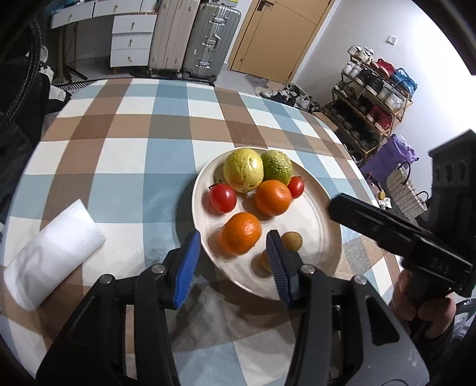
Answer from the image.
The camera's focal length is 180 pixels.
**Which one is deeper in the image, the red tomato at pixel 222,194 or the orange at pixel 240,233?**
It would be the red tomato.

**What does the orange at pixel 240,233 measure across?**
Approximately 0.042m.

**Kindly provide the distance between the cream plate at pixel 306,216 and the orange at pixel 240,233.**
It's about 0.131m.

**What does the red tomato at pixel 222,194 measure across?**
Something like 0.027m.

